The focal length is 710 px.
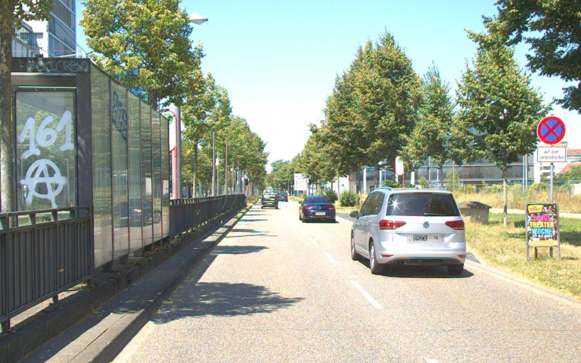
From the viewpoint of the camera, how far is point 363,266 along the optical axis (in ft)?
50.2

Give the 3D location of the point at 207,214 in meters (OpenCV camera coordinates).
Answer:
(-3.11, 1.18, 26.38)

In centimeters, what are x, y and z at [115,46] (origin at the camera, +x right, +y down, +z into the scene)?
(-433, -318, 1740)

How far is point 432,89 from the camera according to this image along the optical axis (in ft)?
125

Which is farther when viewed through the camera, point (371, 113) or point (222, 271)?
point (371, 113)

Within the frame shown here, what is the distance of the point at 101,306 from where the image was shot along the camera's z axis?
8433 mm

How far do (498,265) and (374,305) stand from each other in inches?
237

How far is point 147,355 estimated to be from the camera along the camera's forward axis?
6.73 meters

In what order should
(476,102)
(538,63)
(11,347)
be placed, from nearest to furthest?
(11,347) < (538,63) < (476,102)

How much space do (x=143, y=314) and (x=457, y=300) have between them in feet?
15.8

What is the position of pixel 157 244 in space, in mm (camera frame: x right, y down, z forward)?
(-2743, 1235, 14494)

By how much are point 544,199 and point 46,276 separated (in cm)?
4584

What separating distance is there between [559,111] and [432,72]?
15932 millimetres

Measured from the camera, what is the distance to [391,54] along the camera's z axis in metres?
48.4

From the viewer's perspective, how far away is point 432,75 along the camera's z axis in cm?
3813

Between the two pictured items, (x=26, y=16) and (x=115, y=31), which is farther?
(x=115, y=31)

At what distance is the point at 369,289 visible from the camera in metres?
11.7

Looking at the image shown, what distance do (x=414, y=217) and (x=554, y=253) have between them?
6.47 meters

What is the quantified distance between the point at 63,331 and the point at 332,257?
36.6 feet

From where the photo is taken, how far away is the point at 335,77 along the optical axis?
192 feet

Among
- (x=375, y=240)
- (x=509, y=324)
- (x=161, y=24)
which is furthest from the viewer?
(x=161, y=24)

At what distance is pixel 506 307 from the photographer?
32.3ft

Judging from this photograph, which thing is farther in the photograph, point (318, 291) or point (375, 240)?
point (375, 240)
